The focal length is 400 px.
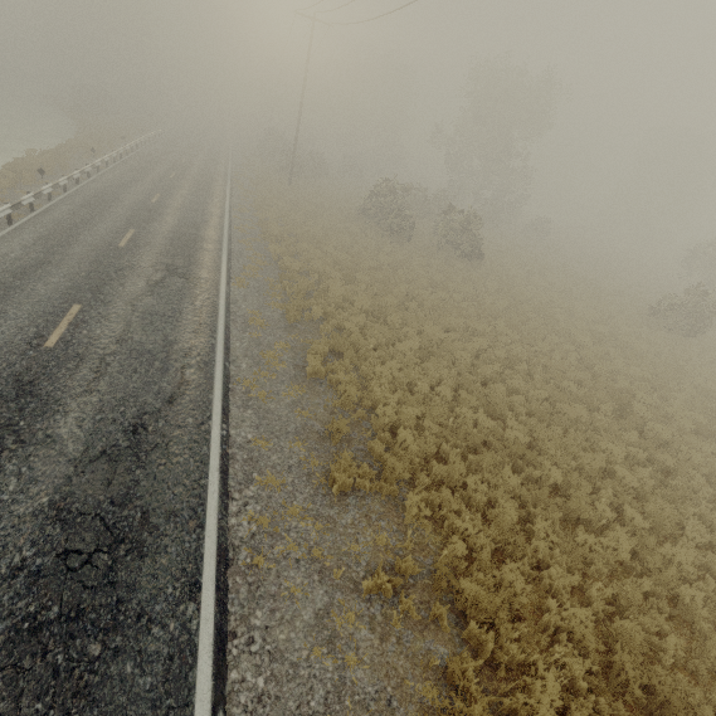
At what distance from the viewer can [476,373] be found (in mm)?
12606

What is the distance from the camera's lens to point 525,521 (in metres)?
8.30

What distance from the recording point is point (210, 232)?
19.4m

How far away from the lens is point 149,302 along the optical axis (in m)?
12.1

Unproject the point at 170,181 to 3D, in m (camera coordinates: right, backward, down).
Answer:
(-11.96, -26.39, -11.28)

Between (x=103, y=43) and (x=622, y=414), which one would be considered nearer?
(x=622, y=414)

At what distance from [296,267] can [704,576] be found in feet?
52.1

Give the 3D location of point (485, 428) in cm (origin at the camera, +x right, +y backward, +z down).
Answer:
(334, -1040, 185)

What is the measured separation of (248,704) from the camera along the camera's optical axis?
4759 millimetres

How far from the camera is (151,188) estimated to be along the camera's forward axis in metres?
24.0

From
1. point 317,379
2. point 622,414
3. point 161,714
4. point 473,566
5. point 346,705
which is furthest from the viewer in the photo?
point 622,414

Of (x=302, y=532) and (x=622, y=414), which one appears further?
(x=622, y=414)

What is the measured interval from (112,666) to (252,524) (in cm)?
249

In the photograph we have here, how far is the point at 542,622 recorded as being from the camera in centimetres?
631

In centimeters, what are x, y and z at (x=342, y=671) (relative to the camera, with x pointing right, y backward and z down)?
(-19, -523, 410)

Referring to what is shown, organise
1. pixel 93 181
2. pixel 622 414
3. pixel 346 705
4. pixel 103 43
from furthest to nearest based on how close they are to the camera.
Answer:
1. pixel 103 43
2. pixel 93 181
3. pixel 622 414
4. pixel 346 705

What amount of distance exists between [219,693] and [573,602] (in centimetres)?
557

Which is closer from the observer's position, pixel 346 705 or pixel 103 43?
pixel 346 705

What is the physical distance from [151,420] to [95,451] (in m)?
1.12

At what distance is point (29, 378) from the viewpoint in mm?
8364

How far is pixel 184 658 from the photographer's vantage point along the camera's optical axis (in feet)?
16.1
